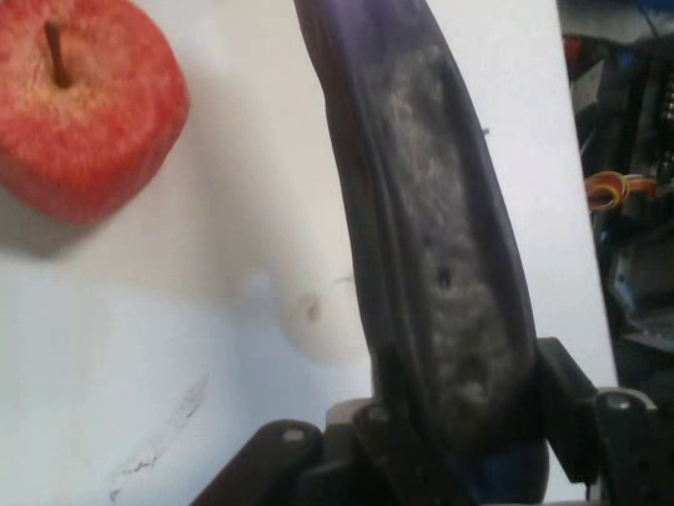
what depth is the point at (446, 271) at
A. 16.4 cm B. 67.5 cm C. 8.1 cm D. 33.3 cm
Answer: A
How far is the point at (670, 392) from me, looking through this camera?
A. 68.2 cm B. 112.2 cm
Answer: A
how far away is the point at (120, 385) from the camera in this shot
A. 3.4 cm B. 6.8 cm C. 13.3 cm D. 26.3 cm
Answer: D
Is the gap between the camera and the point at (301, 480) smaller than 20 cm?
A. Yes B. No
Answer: A
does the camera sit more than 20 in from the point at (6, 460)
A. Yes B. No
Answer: B
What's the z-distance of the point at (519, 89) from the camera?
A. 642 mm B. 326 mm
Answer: B
